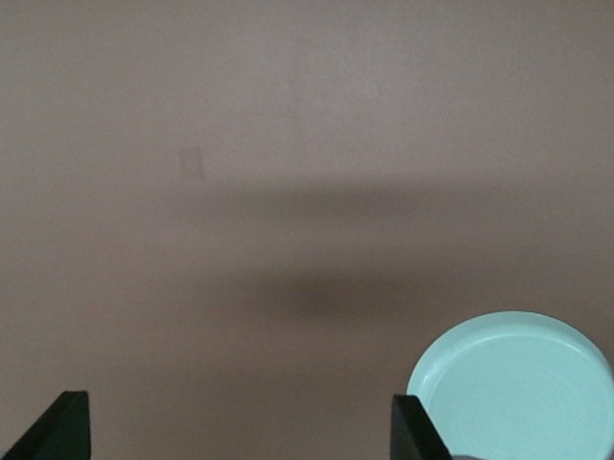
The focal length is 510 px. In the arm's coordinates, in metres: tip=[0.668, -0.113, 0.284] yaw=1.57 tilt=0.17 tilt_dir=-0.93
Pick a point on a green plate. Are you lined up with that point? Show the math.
Green plate: pixel (517, 405)
Where the gripper would land: (308, 220)
Error right in the picture ≈ 0.180 m
Error up in the picture ≈ -0.156 m
Picture right, in the arm's axes = (cos(yaw), sin(yaw)) = (cos(1.57), sin(1.57)) = (0.001, 1.000)
Picture up, in the arm's axes = (-sin(yaw), cos(yaw)) = (-1.000, 0.001)
Move = error right × picture right + error up × picture up = 0.180 × (0.001, 1.000) + (-0.156) × (-1.000, 0.001) = (0.156, 0.180) m
Target = tip + move = (0.668, -0.113) + (0.156, 0.180) = (0.824, 0.067) m
Distance to move = √(0.156² + 0.180²) = 0.238 m
Lined up (within 0.02 m)? 0.238 ≥ 0.02, so no
